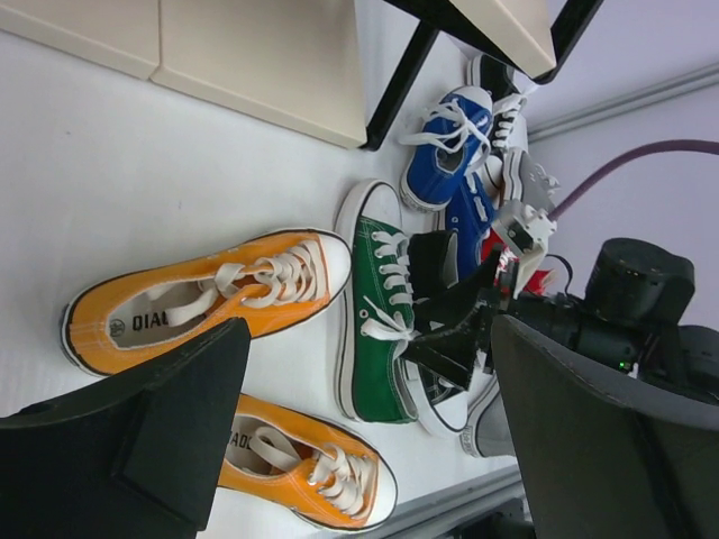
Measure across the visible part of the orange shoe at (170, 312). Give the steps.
Physical size: about 23.6 cm
Opposite edges: (62, 343), (349, 261)
Apparent size = sqrt((349 - 62)^2 + (343 - 261)^2) = 298 px
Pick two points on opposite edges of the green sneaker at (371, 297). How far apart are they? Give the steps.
Physical size: about 24.7 cm
Opposite edges: (368, 181), (376, 421)
Apparent size = sqrt((376 - 368)^2 + (421 - 181)^2) = 240 px
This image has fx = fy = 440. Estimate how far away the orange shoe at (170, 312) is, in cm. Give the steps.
Distance from the camera = focal length * physical size / apparent size = 440 * 23.6 / 298 = 34.8 cm
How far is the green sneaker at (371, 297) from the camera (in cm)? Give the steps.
Distance from the camera = focal length * physical size / apparent size = 440 * 24.7 / 240 = 45.3 cm
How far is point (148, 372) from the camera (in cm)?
9.5
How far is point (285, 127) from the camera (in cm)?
43.4
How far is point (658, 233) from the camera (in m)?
0.816
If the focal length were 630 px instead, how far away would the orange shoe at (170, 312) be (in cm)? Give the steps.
Distance from the camera = focal length * physical size / apparent size = 630 * 23.6 / 298 = 49.9 cm
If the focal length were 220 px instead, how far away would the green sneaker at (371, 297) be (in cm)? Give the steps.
Distance from the camera = focal length * physical size / apparent size = 220 * 24.7 / 240 = 22.6 cm
